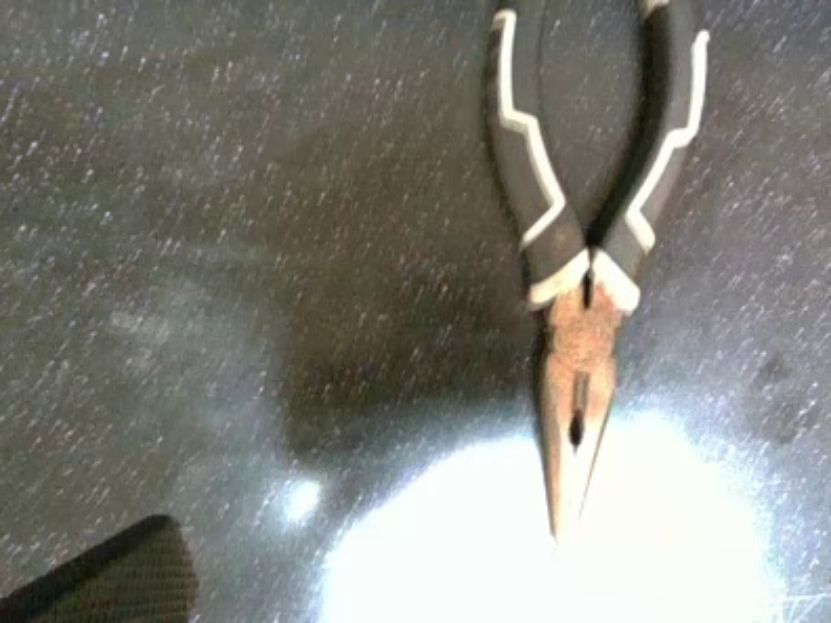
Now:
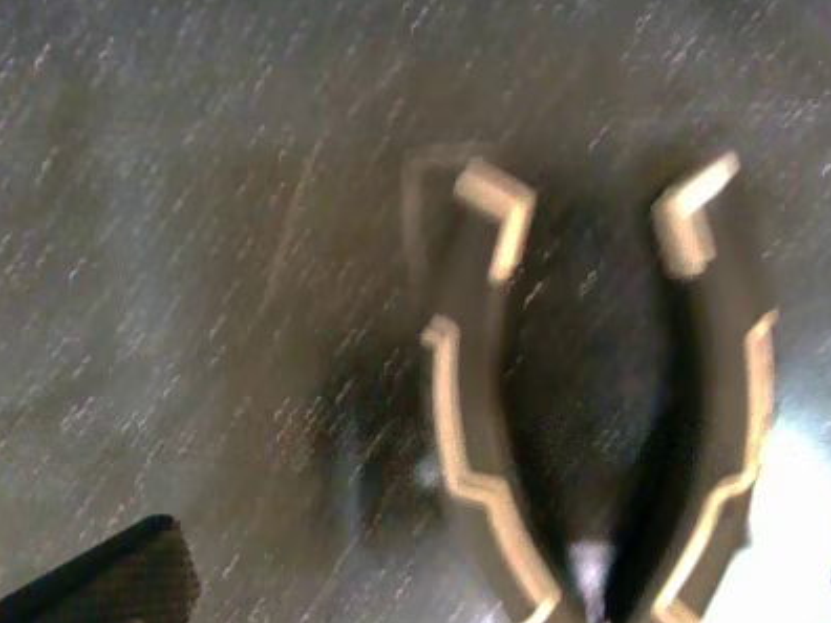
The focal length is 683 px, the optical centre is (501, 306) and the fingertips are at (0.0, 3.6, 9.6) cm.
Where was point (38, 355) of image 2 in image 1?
[205, 18]
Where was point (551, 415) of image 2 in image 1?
[560, 109]
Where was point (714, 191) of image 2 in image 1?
out of view
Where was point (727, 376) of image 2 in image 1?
[680, 66]
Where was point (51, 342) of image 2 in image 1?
[217, 9]
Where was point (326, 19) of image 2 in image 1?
out of view
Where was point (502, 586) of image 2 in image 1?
[530, 191]
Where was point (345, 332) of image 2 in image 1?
[430, 31]
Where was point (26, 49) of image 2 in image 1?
out of view
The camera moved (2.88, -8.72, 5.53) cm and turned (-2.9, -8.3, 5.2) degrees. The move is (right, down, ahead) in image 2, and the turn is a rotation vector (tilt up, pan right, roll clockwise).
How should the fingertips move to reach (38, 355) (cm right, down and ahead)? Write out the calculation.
Match in image 1: (205, 18)
Lens distortion: small
With the camera's turn undone = (205, 18) rotated by (2.9, 8.3, -5.2) degrees = (286, 16)
Parallax in y = 16 - 355 = -339 px
Pixels from centre = 16 - 306 = -290 px
Depth = (focal length · move down - pixels from centre · move ahead) / parallax = (683 · (-8.72) - (-290) · 5.53) / (-339) = (-5955.76 - (-1603.7)) / (-339) = -4352.06 / (-339) = 12.8 cm
Right of the camera = (x - centre x) · depth / focal length = (38 - 501) · 12.8 / 683 = -8.7 cm
Down from the camera = (y - centre y) · depth / focal length = (355 - 306) · 12.8 / 683 = 0.9 cm
From the fingertips = (right, down, depth) - fingertips = (-8.7, 0.9, 12.8) - (0.0, 3.6, 9.6) = (-8.7, -2.7, 3.2) cm
Between the fingers? no
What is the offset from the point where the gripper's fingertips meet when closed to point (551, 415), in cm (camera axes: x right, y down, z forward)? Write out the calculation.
Match in image 1: (560, 109)
Lens distortion: small
With the camera's turn undone = (560, 109) rotated by (2.9, 8.3, -5.2) degrees = (643, 57)
Parallax in y = 57 - 415 = -358 px
Pixels from centre = 57 - 306 = -249 px
Depth = (focal length · move down - pixels from centre · move ahead) / parallax = (683 · (-8.72) - (-249) · 5.53) / (-358) = (-5955.76 - (-1376.97)) / (-358) = -4578.79 / (-358) = 12.8 cm
Right of the camera = (x - centre x) · depth / focal length = (551 - 501) · 12.8 / 683 = 0.9 cm
Down from the camera = (y - centre y) · depth / focal length = (415 - 306) · 12.8 / 683 = 2.0 cm
From the fingertips = (right, down, depth) - fingertips = (0.9, 2.0, 12.8) - (0.0, 3.6, 9.6) = (0.9, -1.6, 3.2) cm
Between the fingers? no
